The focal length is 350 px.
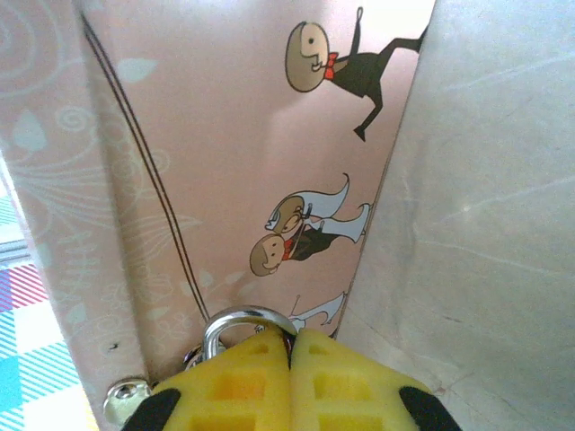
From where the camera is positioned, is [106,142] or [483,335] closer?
[106,142]

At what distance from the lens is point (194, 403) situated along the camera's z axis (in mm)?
60

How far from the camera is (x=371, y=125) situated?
3.45 inches

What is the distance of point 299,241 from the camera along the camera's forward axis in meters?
0.10

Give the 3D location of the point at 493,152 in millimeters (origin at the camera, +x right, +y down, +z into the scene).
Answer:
(44, -14, 73)

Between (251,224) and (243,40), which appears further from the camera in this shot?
(251,224)

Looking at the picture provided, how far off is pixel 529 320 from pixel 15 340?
82.0 centimetres

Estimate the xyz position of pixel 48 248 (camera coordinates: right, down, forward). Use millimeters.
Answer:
(-41, 5, 60)

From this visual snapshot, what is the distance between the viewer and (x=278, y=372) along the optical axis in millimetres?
69

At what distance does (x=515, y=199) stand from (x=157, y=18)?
7.4 cm

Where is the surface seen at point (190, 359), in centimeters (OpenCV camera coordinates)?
(-2.6, 4.0, 9.8)

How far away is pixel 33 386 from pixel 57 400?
0.160 ft

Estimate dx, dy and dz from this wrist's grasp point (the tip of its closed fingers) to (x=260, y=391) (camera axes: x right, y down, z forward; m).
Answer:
(-0.006, 0.000, -0.022)

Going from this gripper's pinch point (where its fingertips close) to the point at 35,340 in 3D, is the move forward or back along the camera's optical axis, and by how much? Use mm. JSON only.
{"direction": "forward", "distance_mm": 564}

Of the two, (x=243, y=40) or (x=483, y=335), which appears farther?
(x=483, y=335)

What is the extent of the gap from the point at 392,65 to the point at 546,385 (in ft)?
0.25

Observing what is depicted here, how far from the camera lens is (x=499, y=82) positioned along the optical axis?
7.0 cm

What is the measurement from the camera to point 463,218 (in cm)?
8.3

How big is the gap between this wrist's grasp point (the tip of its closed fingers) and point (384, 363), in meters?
0.04

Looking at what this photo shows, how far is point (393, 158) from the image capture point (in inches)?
3.84

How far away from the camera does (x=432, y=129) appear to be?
0.09 meters

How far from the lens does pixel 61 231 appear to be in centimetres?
6.0

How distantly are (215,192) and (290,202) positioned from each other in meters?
0.02

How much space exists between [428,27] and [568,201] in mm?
48

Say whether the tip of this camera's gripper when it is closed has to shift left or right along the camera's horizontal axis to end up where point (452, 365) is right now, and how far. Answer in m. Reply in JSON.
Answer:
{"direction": "right", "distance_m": 0.044}
